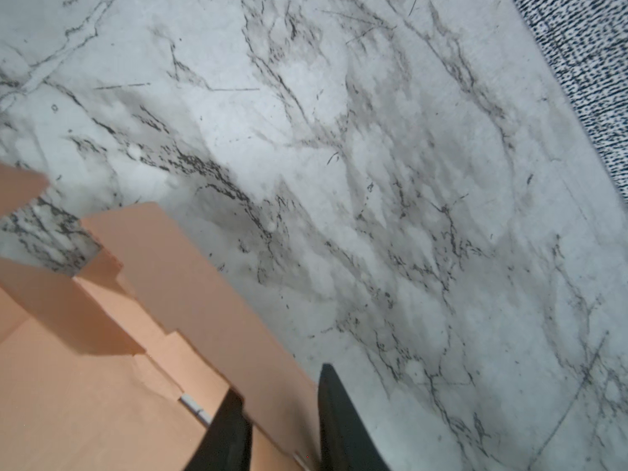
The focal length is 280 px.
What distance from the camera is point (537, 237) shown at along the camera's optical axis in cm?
19.6

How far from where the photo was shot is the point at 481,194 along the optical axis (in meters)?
0.181

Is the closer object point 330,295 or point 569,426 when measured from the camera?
point 330,295

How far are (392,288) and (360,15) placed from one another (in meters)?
0.142

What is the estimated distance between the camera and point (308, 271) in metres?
0.138

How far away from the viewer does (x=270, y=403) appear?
3.22 inches

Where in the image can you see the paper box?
(27, 392)

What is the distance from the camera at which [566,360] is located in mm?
199

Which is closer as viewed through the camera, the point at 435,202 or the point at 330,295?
the point at 330,295

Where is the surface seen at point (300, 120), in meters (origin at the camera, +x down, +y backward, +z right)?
(-0.054, -0.140, -0.008)

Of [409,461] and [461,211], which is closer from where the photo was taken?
[409,461]

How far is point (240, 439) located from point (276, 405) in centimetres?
1.5

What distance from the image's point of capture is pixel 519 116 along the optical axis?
0.644 feet

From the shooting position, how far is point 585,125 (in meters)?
0.235

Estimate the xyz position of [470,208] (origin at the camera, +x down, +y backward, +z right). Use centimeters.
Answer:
(-1.6, -17.7, 9.2)

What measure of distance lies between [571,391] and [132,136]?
0.286 meters

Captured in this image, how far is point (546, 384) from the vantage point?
191 mm

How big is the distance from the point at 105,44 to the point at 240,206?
0.086 metres
